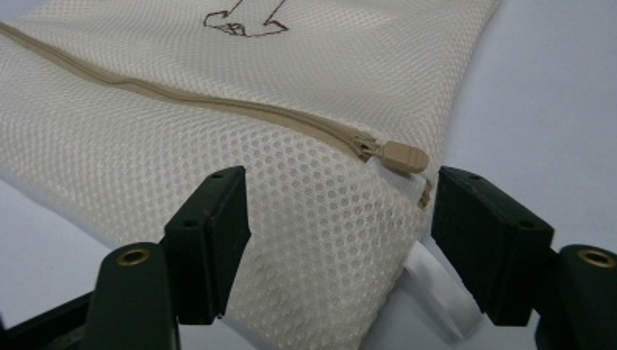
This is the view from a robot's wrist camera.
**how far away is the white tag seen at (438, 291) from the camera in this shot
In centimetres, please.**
~11.8 centimeters

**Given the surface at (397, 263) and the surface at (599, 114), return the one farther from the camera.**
the surface at (599, 114)

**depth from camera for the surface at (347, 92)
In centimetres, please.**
~18.0 centimeters

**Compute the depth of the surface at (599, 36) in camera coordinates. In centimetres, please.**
~20.6 centimeters

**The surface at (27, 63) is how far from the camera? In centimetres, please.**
~19.7 centimeters

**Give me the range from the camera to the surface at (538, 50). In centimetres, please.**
~20.1 centimeters

